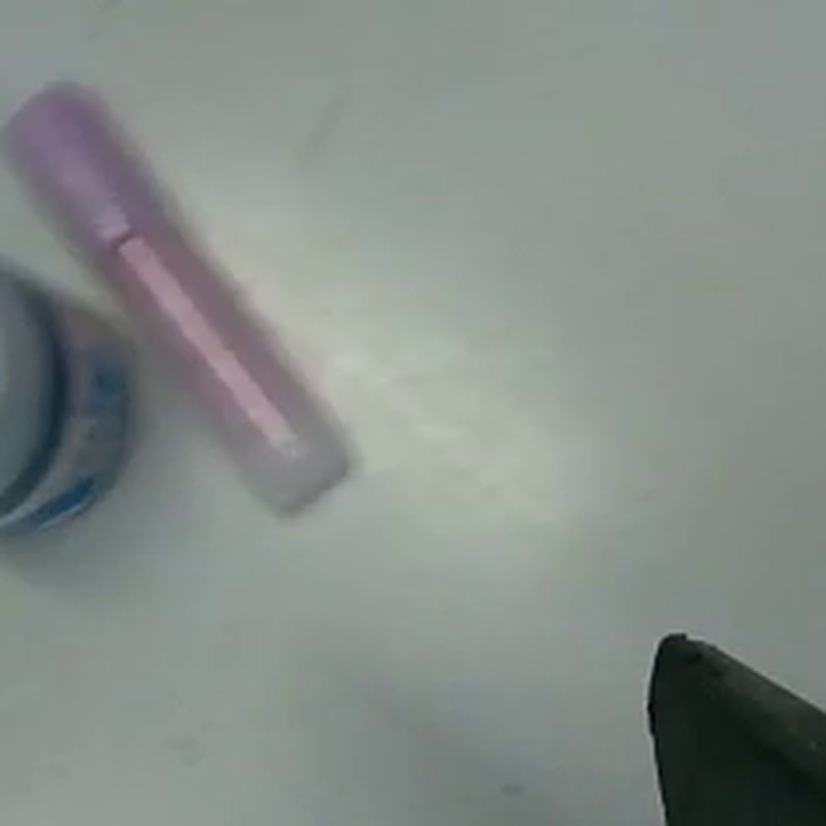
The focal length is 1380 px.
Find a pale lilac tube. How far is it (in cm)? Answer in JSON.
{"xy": [61, 138], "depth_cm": 32.9}
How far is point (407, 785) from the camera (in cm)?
31.7
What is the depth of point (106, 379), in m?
0.32
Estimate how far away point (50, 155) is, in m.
0.33
